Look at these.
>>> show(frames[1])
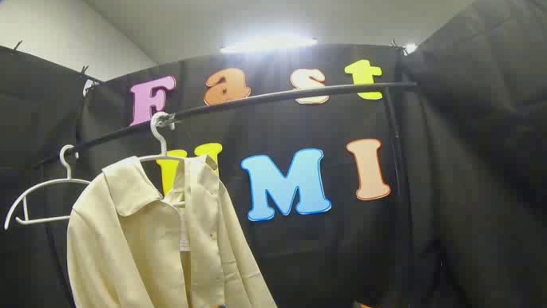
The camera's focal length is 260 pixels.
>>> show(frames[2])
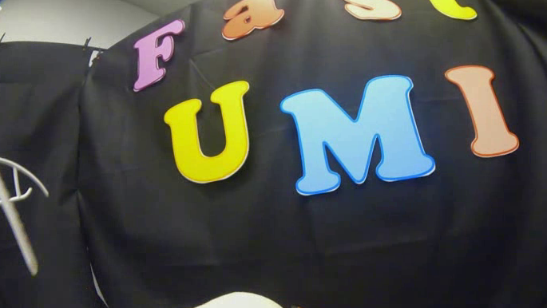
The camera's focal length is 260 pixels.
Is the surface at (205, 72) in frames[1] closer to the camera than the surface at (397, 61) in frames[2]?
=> no
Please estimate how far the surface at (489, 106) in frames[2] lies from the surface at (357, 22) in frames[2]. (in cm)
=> 46.3
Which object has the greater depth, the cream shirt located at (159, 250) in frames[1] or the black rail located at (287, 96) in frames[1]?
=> black rail
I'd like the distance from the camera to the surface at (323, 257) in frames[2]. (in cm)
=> 59.3
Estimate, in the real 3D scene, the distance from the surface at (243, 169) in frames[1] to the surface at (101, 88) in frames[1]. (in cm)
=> 104.4
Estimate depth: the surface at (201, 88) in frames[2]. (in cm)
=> 80.1
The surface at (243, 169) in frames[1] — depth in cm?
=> 108.3
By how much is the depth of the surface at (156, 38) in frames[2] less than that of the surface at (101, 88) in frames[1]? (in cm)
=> 30.4
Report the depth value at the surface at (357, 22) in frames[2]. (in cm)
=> 65.3
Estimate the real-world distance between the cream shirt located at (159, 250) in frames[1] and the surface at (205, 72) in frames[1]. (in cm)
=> 114.7
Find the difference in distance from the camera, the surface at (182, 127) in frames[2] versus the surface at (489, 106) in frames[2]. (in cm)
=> 30.6
